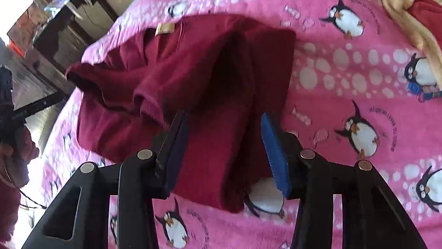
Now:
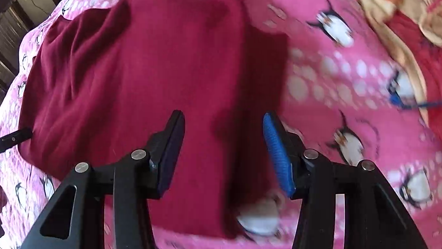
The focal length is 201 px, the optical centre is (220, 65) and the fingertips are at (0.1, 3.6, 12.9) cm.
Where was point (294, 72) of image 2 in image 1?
[307, 64]
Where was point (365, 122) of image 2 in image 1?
[380, 112]
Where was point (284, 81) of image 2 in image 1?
[293, 74]
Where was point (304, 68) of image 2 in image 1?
[317, 61]
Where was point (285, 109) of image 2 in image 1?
[295, 99]
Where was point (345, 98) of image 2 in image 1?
[358, 87]
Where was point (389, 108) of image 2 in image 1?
[407, 97]
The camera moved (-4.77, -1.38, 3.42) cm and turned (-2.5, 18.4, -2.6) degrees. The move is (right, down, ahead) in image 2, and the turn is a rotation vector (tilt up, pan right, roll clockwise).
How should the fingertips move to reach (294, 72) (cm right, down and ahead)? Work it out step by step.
Match in image 1: (307, 64)
Lens distortion: small
Without the rotation = (307, 64) rotated by (2.5, -18.4, 2.6) degrees = (238, 58)
Shift in x = 238 − 294 = -56 px
Pixels from centre = 238 − 220 = 18 px
Depth = (focal length × move right − pixels from centre × move ahead) / shift = (201 × (-4.77) − 18 × 3.42) / (-56) = (-958.77 − 61.56) / (-56) = -1020.33 / (-56) = 18.2 cm
Right of the camera ≈ 7.0 cm
Down from the camera ≈ 0.6 cm
Offset = (right, down, depth) − fingertips = (7.0, 0.6, 18.2) − (0.1, 3.6, 12.9) = (6.9, -3.0, 5.3) cm
Would the fingertips close on that exact spot? no
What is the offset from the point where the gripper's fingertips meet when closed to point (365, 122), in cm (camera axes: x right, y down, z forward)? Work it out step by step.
Match in image 1: (380, 112)
Lens distortion: noticeable, but triangulation still works here
Without the rotation = (380, 112) rotated by (2.5, -18.4, 2.6) degrees = (291, 100)
Shift in x = 291 − 365 = -74 px
Pixels from centre = 291 − 220 = 71 px
Depth = (focal length × move right − pixels from centre × move ahead) / shift = (201 × (-4.77) − 71 × 3.42) / (-74) = (-958.77 − 242.82) / (-74) = -1201.59 / (-74) = 16.2 cm
Right of the camera ≈ 15.1 cm
Down from the camera ≈ 5.9 cm
Offset = (right, down, depth) − fingertips = (15.1, 5.9, 16.2) − (0.1, 3.6, 12.9) = (15.0, 2.3, 3.3) cm
Would the fingertips close on that exact spot? no
